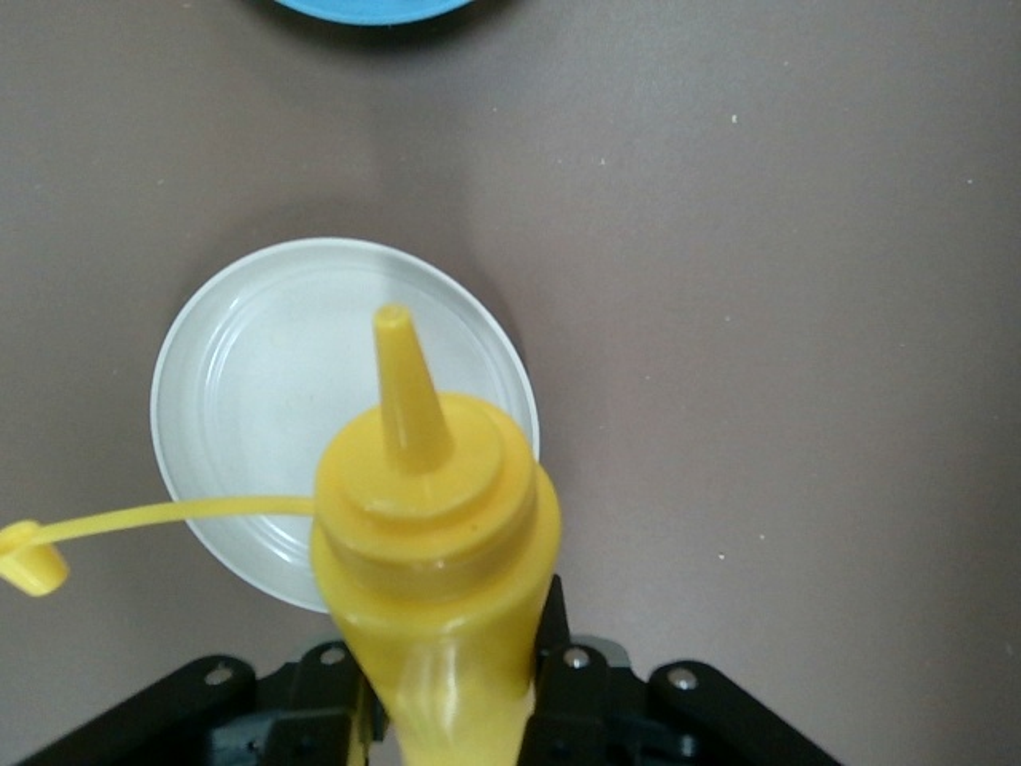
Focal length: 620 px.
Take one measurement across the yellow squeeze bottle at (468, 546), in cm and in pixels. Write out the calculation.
Actual size ≈ 4.1 cm
Edges: (315, 520), (554, 561)
Size in the image = √((554 - 315)² + (561 - 520)²) = 242 px
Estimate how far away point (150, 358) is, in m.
0.329
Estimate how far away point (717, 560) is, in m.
0.351
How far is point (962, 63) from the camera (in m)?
0.278
